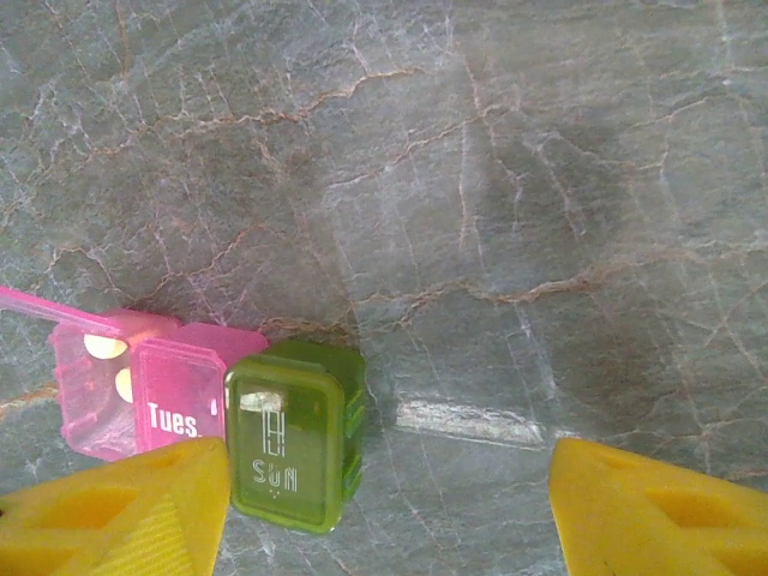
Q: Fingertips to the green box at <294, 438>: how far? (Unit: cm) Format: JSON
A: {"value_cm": 2.4}
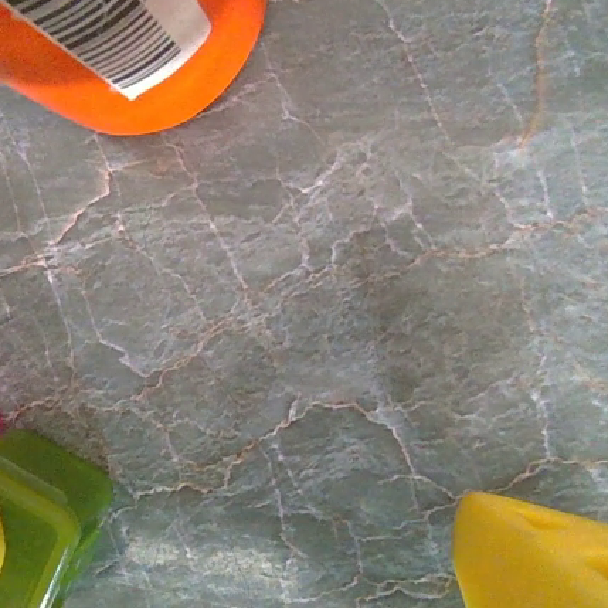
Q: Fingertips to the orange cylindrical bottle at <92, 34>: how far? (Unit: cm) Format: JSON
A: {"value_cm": 7.5}
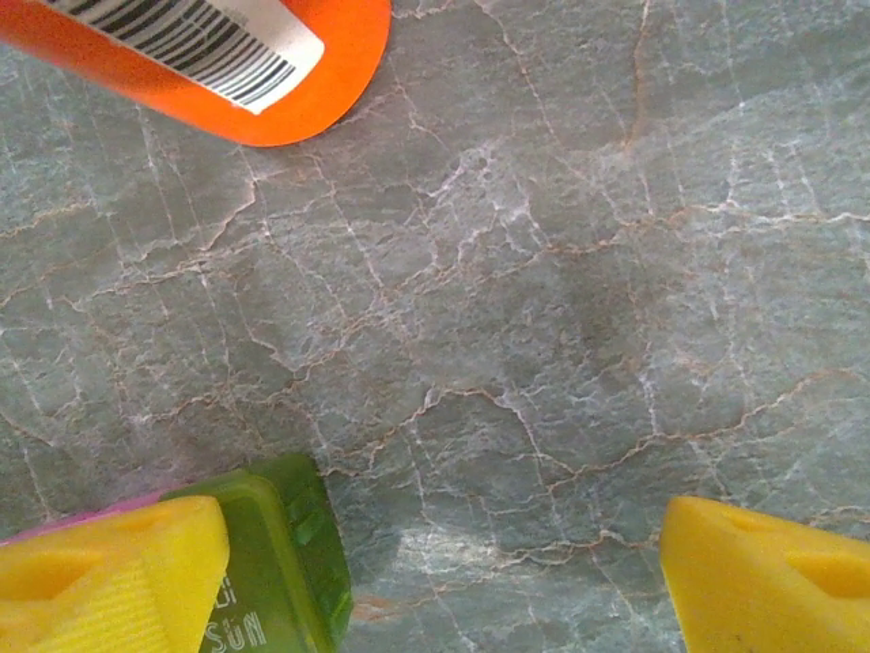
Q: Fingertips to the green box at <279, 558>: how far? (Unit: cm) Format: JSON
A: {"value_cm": 3.1}
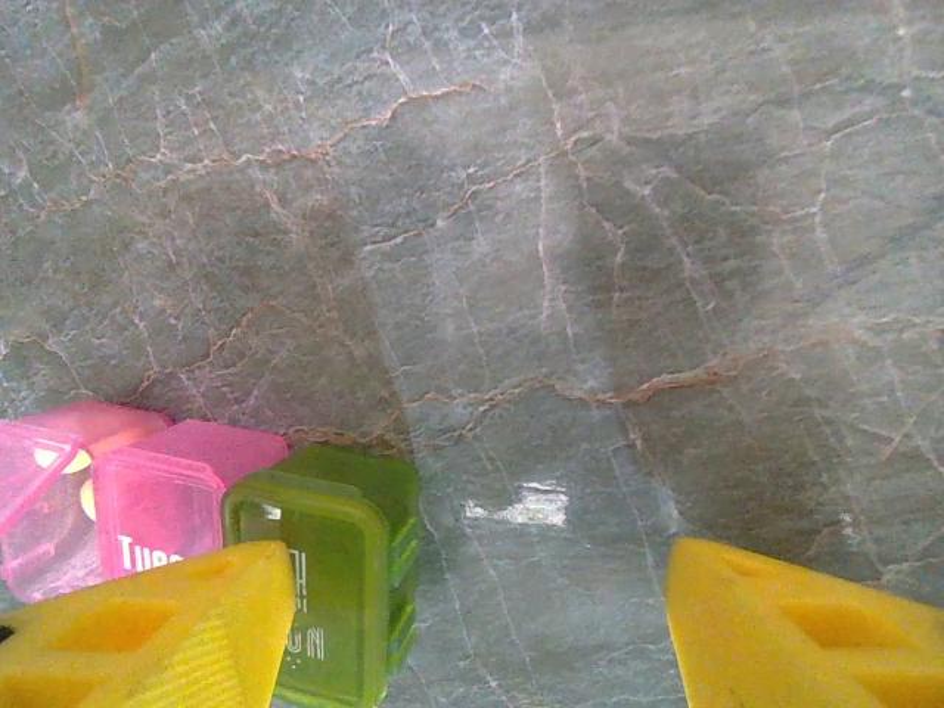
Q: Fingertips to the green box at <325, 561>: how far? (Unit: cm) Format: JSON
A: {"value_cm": 2.5}
